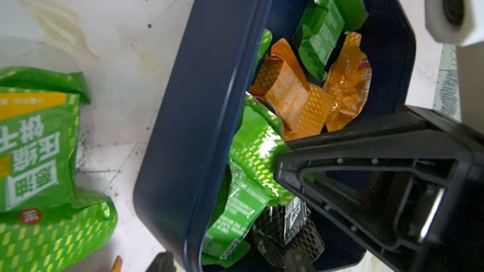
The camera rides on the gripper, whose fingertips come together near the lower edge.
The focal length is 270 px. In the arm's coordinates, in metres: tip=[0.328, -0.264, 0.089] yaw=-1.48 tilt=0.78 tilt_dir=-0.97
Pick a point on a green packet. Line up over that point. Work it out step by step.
Green packet: pixel (23, 152)
Going straight down, the gripper lands at: (204, 247)
Gap right in the picture ≈ -0.053 m
Gap up in the picture ≈ 0.038 m
Picture right, in the arm's axes = (cos(yaw), sin(yaw)) = (cos(-1.48), sin(-1.48)) = (0.091, -0.996)
Picture up, in the arm's axes = (-sin(yaw), cos(yaw)) = (0.996, 0.091)
Move = gap right × picture right + gap up × picture up = -0.053 × (0.091, -0.996) + 0.038 × (0.996, 0.091) = (0.033, 0.056) m
Target = tip + move = (0.328, -0.264) + (0.033, 0.056) = (0.361, -0.208) m
Distance to move = √(0.033² + 0.056²) = 0.065 m
Already lined up (within 0.02 m)? 0.065 ≥ 0.02, so no
